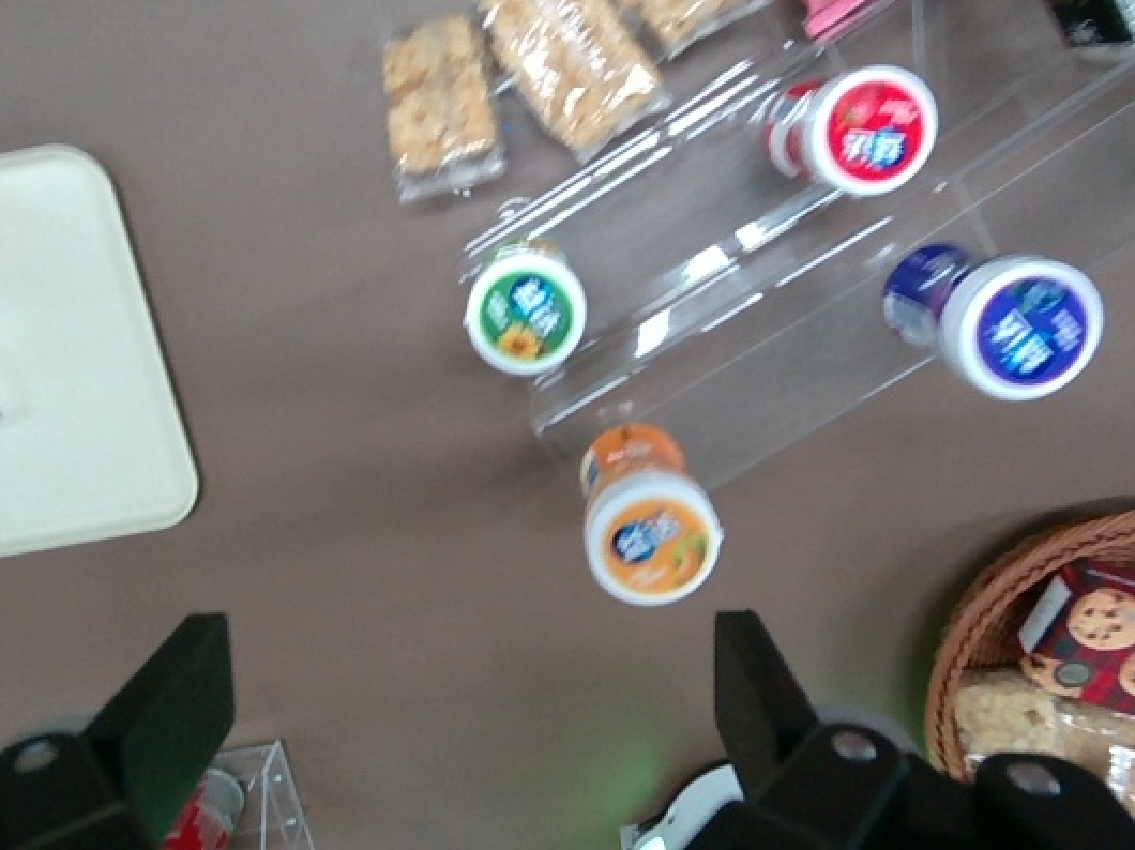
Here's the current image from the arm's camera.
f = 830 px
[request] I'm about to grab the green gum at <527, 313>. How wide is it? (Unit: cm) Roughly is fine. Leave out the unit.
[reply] 6
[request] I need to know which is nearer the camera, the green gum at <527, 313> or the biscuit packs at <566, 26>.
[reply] green gum
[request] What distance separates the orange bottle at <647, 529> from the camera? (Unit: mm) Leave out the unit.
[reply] 341
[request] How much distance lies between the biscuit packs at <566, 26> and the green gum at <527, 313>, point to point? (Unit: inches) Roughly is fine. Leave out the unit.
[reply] 8
